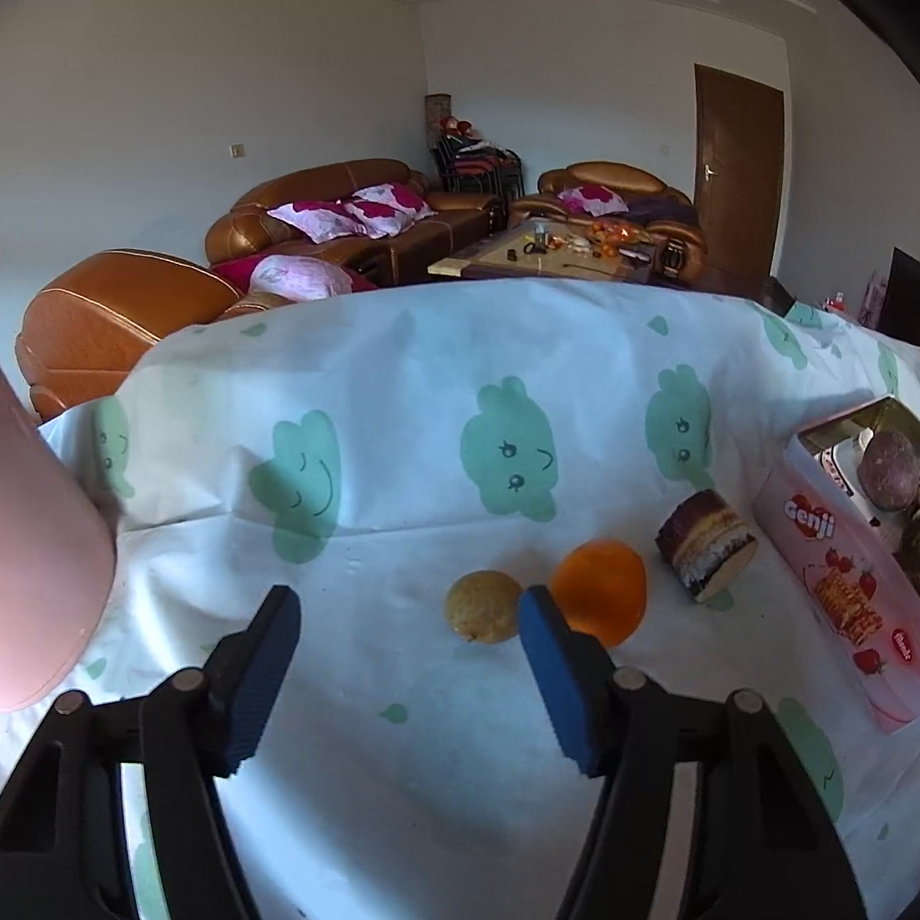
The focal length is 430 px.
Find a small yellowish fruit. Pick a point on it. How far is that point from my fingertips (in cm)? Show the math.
Where the fingertips would meet: at (406, 597), depth ≈ 13.1 cm
Small yellowish fruit: at (482, 606), depth ≈ 13.0 cm
Ahead = object depth - fingertip depth = 13.0 - 13.1 = -0.1 cm
Right of the fingertips ≈ 2.4 cm
Down from the fingertips ≈ 0.3 cm
Straight-line distance = √(ahead² + right² + down²) = √((-0.1)² + 2.4² + 0.3²) = 2.4 cm
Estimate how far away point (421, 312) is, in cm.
19.5
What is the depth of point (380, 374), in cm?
18.9
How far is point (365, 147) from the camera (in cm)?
268.8
